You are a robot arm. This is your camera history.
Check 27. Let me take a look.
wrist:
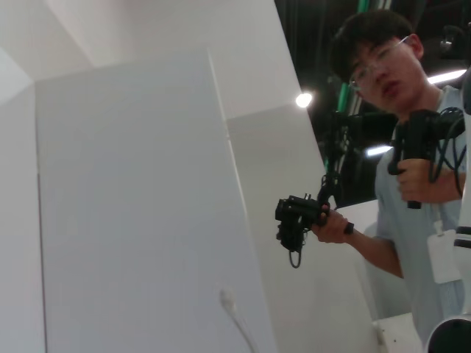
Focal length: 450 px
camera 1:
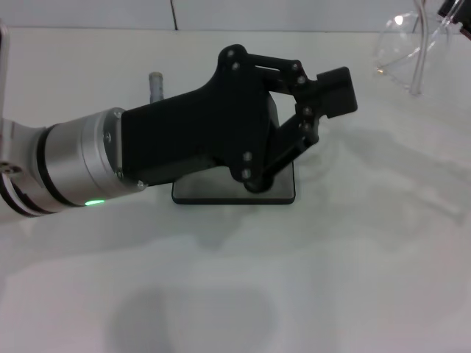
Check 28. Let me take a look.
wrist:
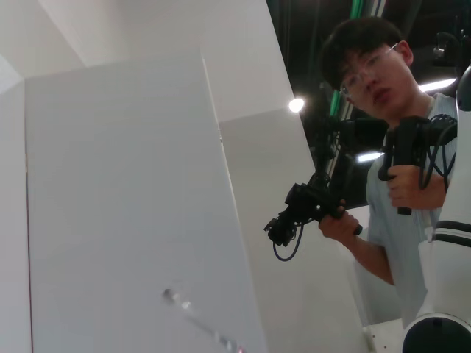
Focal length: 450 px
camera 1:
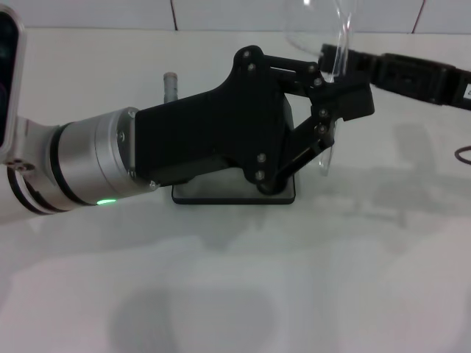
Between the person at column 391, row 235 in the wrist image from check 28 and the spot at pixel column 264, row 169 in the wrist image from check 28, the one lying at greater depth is the spot at pixel column 264, row 169 in the wrist image from check 28.
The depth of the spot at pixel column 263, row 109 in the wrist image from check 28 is 2.12 m.
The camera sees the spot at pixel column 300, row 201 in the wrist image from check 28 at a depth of 1.13 m.
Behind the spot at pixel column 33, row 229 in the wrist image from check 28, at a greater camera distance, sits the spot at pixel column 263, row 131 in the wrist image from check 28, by 1.22 m.
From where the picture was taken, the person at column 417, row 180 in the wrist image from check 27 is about 0.83 m away.
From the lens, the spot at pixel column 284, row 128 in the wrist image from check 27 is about 2.07 m away.
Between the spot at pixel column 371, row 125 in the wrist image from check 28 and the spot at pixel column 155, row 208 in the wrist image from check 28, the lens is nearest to the spot at pixel column 155, row 208 in the wrist image from check 28.
